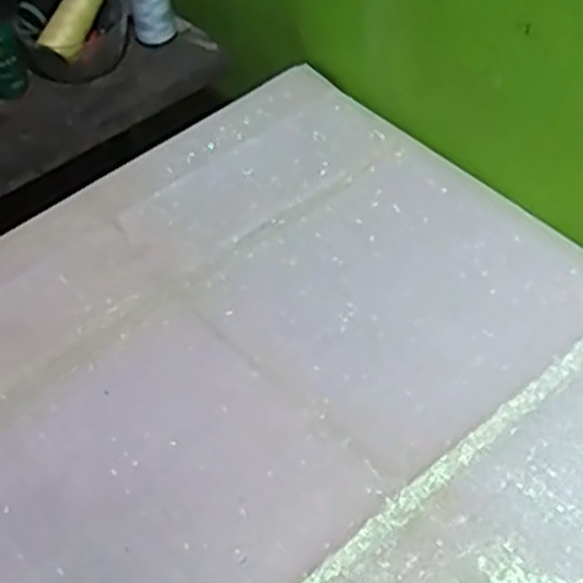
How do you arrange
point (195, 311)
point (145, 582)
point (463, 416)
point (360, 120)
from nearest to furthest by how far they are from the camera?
1. point (145, 582)
2. point (463, 416)
3. point (195, 311)
4. point (360, 120)

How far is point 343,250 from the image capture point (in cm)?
78.8

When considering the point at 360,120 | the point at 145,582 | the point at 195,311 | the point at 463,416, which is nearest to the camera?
the point at 145,582

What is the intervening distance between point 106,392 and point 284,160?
302 mm

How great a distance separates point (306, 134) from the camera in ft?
2.898

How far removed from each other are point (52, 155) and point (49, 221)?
0.111 m

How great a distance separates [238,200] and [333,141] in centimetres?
11.8

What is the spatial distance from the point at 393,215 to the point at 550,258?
0.142 m

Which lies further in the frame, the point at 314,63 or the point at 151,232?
the point at 314,63

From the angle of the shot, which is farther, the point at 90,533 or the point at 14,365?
the point at 14,365

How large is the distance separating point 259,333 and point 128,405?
12.6 centimetres

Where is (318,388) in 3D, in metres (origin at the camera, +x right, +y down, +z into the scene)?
(0.021, 0.077, 0.699)

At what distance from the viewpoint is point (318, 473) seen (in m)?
0.649

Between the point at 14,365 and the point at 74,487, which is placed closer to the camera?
the point at 74,487

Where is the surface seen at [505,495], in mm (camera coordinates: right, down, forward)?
(150, 143, 626)

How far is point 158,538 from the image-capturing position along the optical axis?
62.6 centimetres

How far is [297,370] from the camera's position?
2.344 feet

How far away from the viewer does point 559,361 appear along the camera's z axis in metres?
0.695

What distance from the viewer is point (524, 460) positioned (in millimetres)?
641

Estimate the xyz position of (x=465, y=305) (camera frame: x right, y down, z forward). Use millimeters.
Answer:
(145, 11, 743)

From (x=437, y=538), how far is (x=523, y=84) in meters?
0.375

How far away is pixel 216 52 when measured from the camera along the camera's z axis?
1001 millimetres

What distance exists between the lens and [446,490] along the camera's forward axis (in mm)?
630
